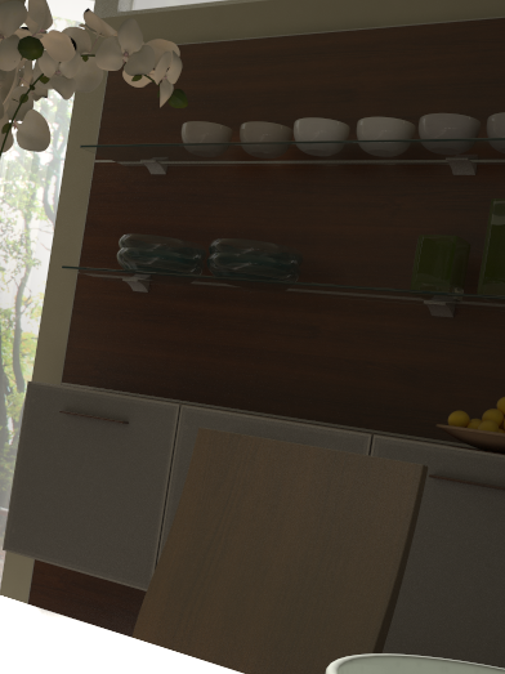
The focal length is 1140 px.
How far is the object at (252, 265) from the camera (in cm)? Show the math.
Edge pixels: (207, 263), (299, 269)
Physical size ≈ 28.1 cm
Apparent size = sqrt((299 - 207)^2 + (269 - 263)^2) = 92 px
Distance from the camera = focal length * physical size / apparent size = 1140 * 28.1 / 92 = 348.2 cm
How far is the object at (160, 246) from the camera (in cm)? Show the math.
Edge pixels: (118, 241), (202, 251)
Physical size ≈ 27.4 cm
Apparent size = sqrt((202 - 118)^2 + (251 - 241)^2) = 85 px
Distance from the camera = focal length * physical size / apparent size = 1140 * 27.4 / 85 = 367.5 cm
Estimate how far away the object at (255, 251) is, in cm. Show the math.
Edge pixels: (209, 246), (300, 255)
Physical size ≈ 27.8 cm
Apparent size = sqrt((300 - 209)^2 + (255 - 246)^2) = 91 px
Distance from the camera = focal length * physical size / apparent size = 1140 * 27.8 / 91 = 348.3 cm
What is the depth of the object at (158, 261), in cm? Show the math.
Edge pixels: (117, 259), (201, 266)
Physical size ≈ 27.3 cm
Apparent size = sqrt((201 - 117)^2 + (266 - 259)^2) = 84 px
Distance from the camera = focal length * physical size / apparent size = 1140 * 27.3 / 84 = 370.5 cm
